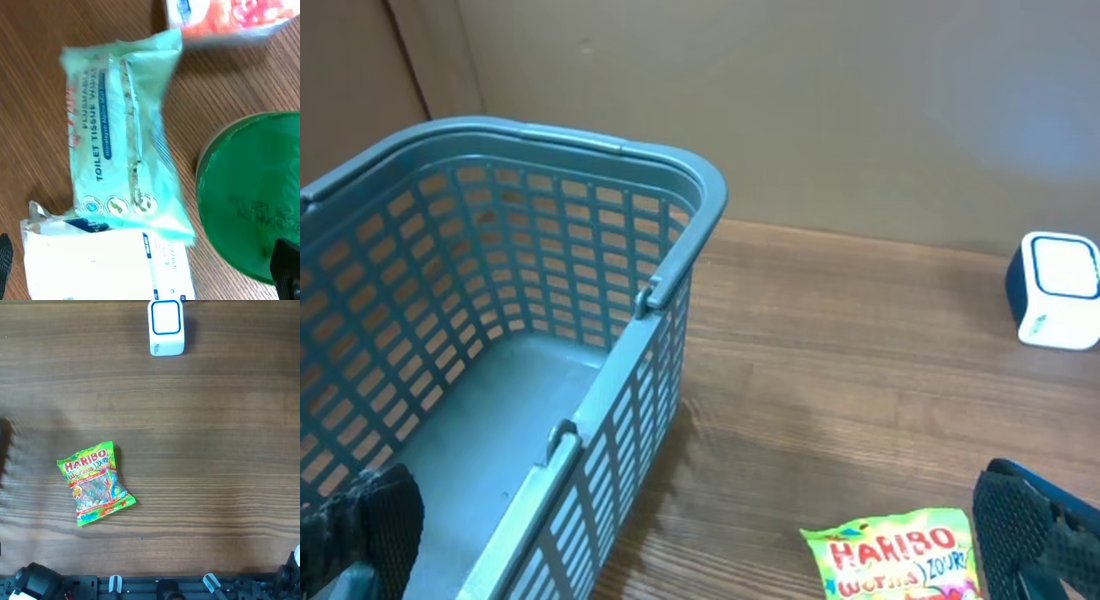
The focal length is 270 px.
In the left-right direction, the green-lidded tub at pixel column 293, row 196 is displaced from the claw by 2 inches right.
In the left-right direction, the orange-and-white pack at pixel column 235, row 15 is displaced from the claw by 2 inches right.
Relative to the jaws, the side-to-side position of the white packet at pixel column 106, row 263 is 1 inch left.
